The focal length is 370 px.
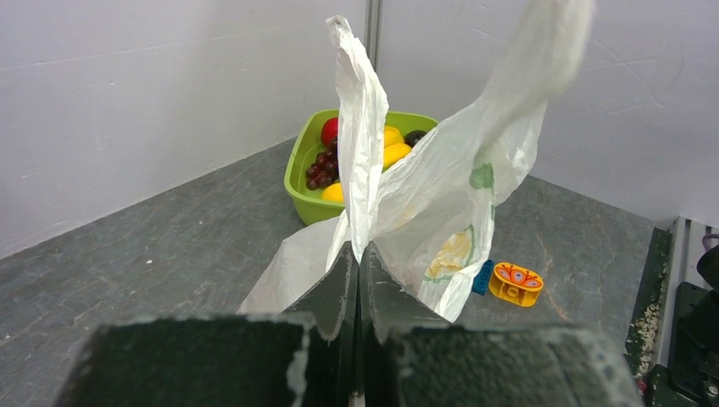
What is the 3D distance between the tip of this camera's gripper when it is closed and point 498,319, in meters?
0.38

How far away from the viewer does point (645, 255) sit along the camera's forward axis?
0.58 meters

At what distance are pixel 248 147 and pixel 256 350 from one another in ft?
2.56

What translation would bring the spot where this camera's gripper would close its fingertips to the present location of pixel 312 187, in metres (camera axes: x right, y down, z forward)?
(-0.094, -0.049, 0.517)

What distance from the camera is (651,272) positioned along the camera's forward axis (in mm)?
556

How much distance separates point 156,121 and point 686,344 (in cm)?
80.4

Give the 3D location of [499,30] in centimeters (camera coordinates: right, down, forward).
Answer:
(26.7, -34.7, 72.7)

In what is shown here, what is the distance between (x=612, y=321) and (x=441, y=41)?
635mm

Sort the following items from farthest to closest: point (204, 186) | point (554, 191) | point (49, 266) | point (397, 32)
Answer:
point (397, 32), point (554, 191), point (204, 186), point (49, 266)

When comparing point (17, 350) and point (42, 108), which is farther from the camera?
point (42, 108)

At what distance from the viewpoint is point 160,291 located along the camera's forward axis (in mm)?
470

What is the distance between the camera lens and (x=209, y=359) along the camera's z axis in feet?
0.10

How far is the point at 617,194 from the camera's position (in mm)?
716

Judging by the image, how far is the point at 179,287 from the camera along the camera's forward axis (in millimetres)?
477

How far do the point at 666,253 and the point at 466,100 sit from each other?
476 mm

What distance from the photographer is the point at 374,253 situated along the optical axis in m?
0.13

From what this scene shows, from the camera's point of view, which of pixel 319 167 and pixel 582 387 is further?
pixel 319 167

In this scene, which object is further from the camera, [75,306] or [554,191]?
[554,191]

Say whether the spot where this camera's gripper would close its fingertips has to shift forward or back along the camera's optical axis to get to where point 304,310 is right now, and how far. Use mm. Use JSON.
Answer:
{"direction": "back", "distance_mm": 69}

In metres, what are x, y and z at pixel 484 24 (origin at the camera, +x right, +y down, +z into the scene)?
(0.241, -0.366, 0.738)

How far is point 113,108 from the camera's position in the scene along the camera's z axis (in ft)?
1.77

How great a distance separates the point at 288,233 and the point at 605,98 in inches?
24.11

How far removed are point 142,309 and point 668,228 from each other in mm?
893

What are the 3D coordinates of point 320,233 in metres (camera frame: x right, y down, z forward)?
(-0.045, 0.028, 0.362)

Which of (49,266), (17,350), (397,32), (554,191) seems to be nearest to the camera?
(17,350)

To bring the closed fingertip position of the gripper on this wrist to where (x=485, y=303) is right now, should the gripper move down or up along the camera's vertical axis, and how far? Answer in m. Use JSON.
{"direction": "down", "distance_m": 0.112}

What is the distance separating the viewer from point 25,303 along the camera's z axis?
444 millimetres
